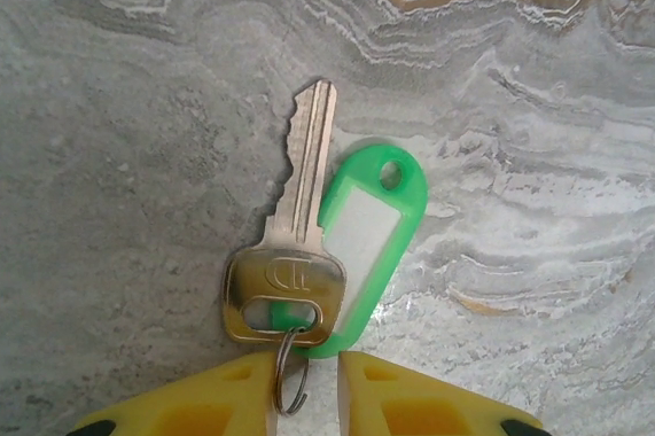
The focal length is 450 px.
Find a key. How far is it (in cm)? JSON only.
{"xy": [288, 267], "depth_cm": 9.0}
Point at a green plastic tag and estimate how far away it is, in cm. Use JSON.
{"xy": [375, 202], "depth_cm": 9.7}
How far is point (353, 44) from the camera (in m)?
0.089
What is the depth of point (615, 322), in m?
0.147
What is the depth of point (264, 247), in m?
0.089
